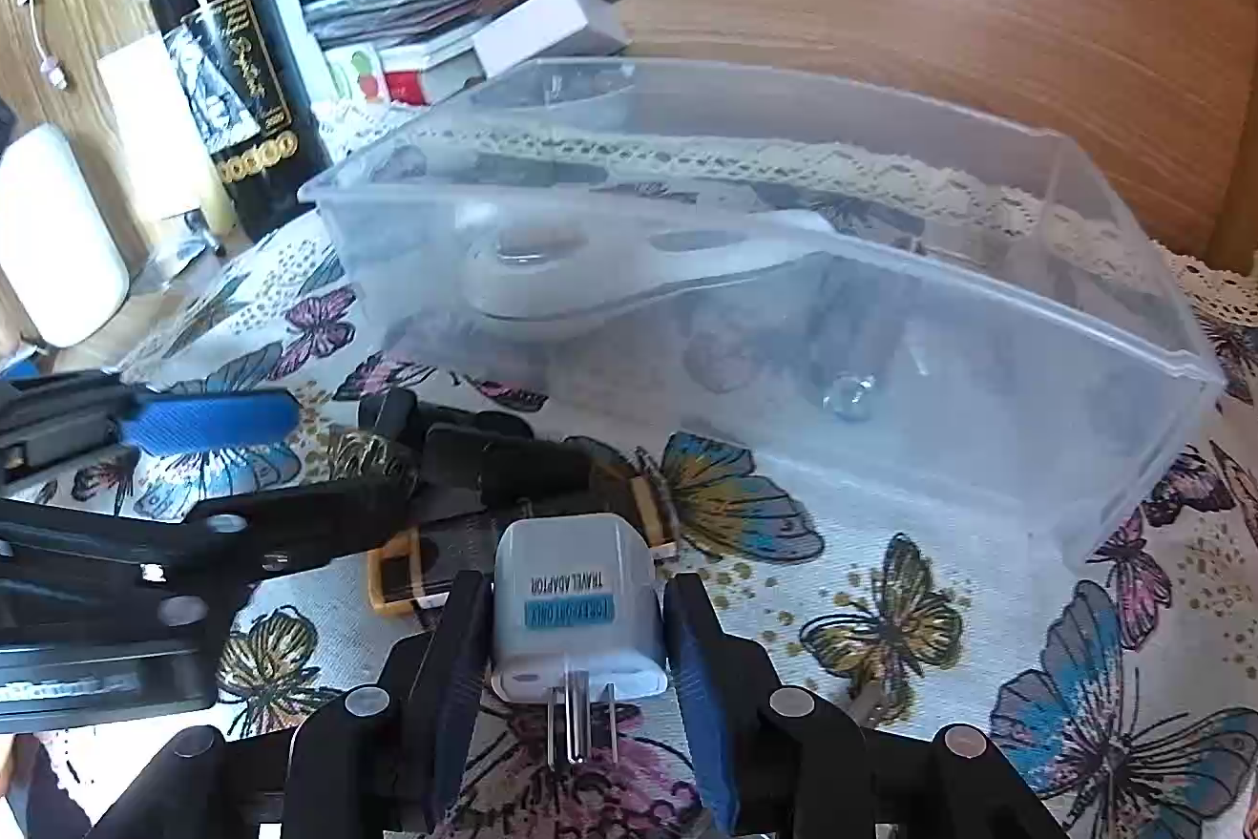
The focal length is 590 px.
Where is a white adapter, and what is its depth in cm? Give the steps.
Location: (576, 584)
Edges: (494, 644), (662, 634)
Apparent size = √((662 - 494)² + (644 - 634)²) = 168 px
True size ≈ 3.2 cm
Depth = focal length × true size / apparent size = 590 × 3.2 / 168 = 11.2 cm
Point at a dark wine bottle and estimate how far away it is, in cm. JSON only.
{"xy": [257, 132], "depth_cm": 26.7}
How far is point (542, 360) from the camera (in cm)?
17.6
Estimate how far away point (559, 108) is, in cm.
27.7
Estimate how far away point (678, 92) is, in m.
0.242
